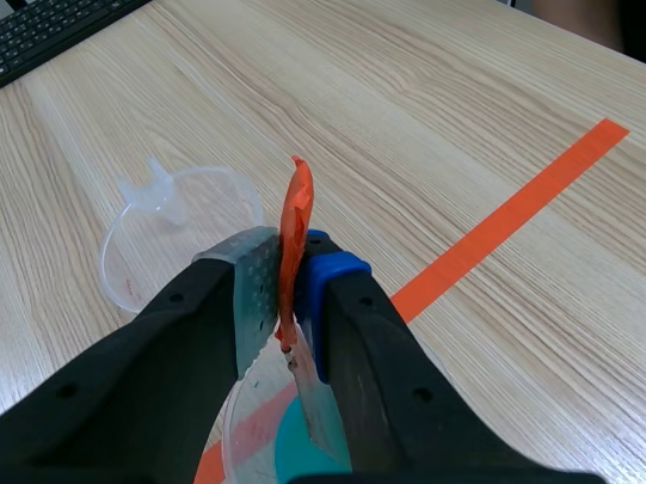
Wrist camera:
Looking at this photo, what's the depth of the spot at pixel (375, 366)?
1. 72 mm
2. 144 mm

1

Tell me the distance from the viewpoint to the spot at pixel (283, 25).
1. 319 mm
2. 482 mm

2

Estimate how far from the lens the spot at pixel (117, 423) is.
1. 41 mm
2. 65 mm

2

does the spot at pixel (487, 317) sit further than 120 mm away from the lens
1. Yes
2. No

1

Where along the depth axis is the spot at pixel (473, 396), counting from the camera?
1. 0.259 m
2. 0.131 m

1

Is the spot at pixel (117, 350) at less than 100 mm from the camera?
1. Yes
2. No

1

